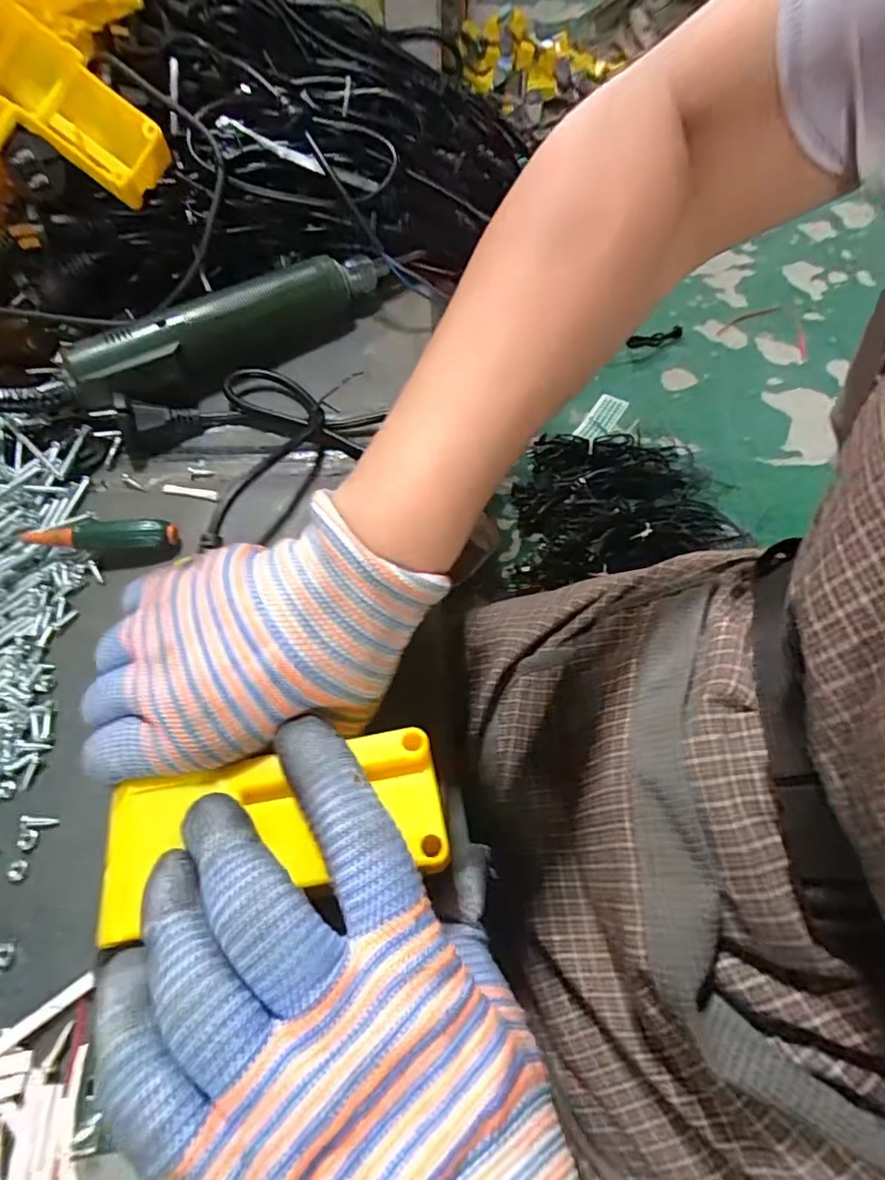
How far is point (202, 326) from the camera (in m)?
0.354
